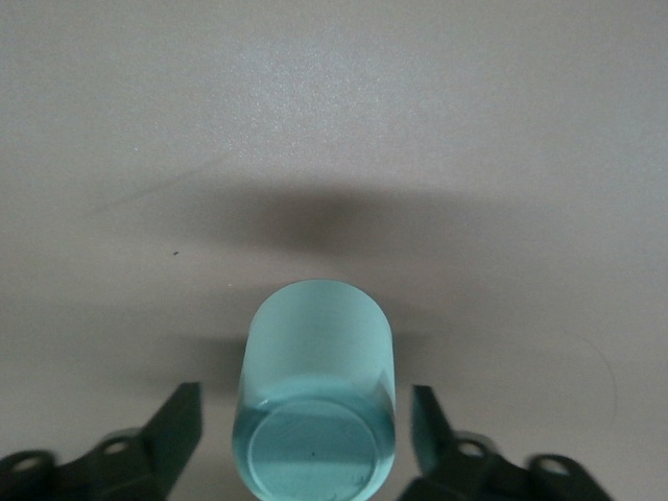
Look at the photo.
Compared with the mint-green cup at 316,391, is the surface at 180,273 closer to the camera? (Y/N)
N
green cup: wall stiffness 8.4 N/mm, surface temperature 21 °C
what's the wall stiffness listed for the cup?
the listed wall stiffness is 8.4 N/mm.
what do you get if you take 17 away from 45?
it's 28
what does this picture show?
a pale mint-green cup-like object lies on a plain greyish surface, with two black gripper fingers at the bottom of the view.
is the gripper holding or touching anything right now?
no, its fingers are open on either side of the cup-like object without visibly touching it.
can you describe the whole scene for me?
a smooth, greyish-beige surface fills the view, with soft shadows, a few faint marks and a small dark speck. a light teal, rounded cylindrical object sits near the bottom centre, and black gripper fingers come in from both lower corners.
